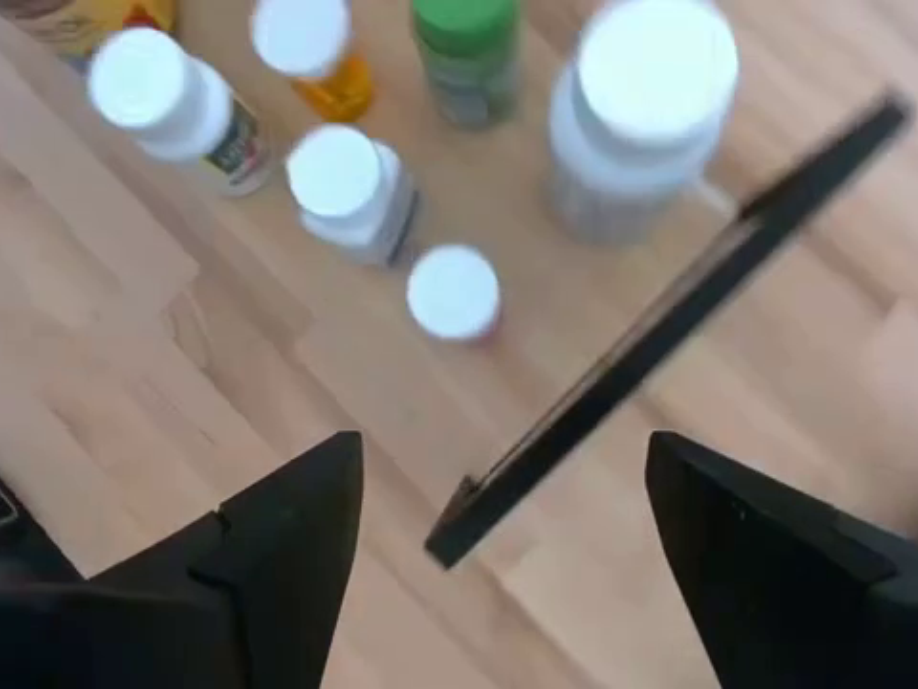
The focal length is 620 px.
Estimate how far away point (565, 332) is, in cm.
33.0
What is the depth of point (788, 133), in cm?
36.5
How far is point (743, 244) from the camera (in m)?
0.187
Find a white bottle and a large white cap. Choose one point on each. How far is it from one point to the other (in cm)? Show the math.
White bottle: at (643, 92), depth ≈ 19.8 cm
Large white cap: at (656, 50), depth ≈ 19.9 cm
Difference across the image ≈ 1.5 cm
Depth difference = 19.9 - 19.8 = 0.1 cm
Straight-line distance = √(difference across the image² + depth difference²) = √(1.5² + 0.1²) = 1.5 cm
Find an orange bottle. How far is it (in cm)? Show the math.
Position in the image: (333, 94)
Edges: (264, 61), (364, 61)
Apparent size = 364 - 264 = 100 px
True size ≈ 4.9 cm
Depth = focal length · true size / apparent size = 620 · 4.9 / 100 = 30.4 cm
